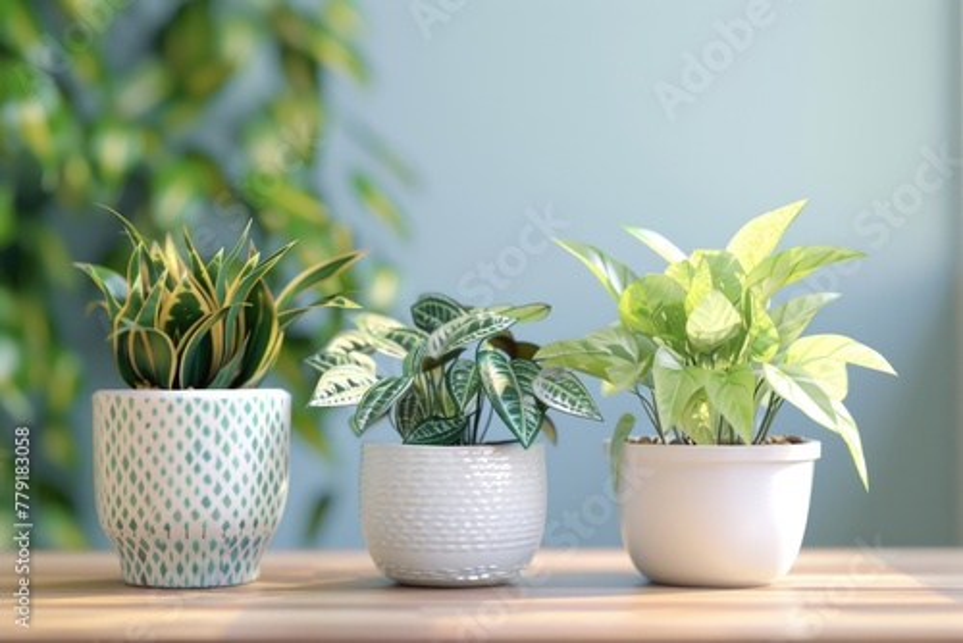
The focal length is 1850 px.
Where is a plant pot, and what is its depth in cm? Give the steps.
Pixel: (715, 511)
Edges: (621, 518), (807, 505)
Span in the image = sqrt((807 - 621)^2 + (518 - 505)^2) = 186 px
True span ≈ 13.2 cm
Depth = focal length * true span / span in the image = 1850 * 13.2 / 186 = 131.3 cm
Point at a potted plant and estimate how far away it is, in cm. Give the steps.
Pixel: (717, 401)
Edges: (713, 582), (752, 220)
Span in the image = sqrt((752 - 713)^2 + (582 - 220)^2) = 364 px
True span ≈ 25.7 cm
Depth = focal length * true span / span in the image = 1850 * 25.7 / 364 = 130.6 cm
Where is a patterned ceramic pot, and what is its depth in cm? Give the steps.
Pixel: (191, 482)
Edges: (158, 586), (218, 391)
Span in the image = sqrt((218 - 158)^2 + (586 - 391)^2) = 204 px
True span ≈ 14.3 cm
Depth = focal length * true span / span in the image = 1850 * 14.3 / 204 = 129.7 cm
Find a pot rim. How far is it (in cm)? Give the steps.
Pixel: (725, 453)
Edges: (607, 449), (821, 453)
Span in the image = sqrt((821 - 607)^2 + (453 - 449)^2) = 214 px
True span ≈ 15.0 cm
Depth = focal length * true span / span in the image = 1850 * 15.0 / 214 = 129.7 cm
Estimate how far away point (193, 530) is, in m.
1.291
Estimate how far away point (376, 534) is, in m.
1.305
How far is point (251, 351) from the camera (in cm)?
135.1
